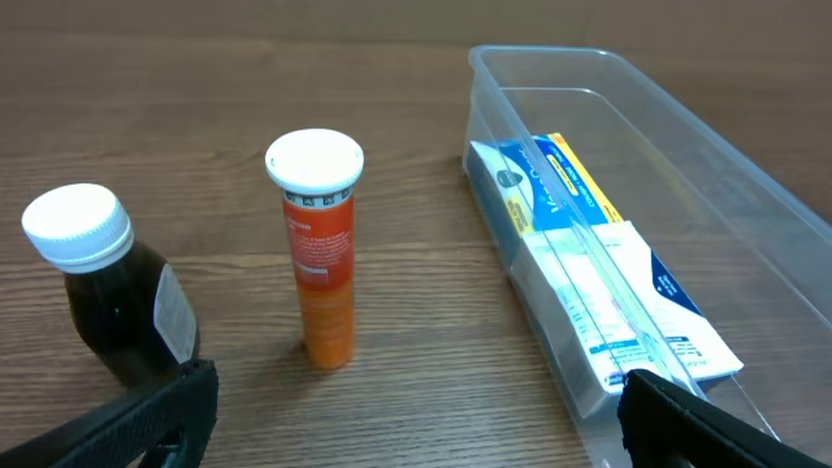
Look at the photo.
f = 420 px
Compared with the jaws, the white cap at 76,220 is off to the left.
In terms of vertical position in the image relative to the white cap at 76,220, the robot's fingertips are further down.
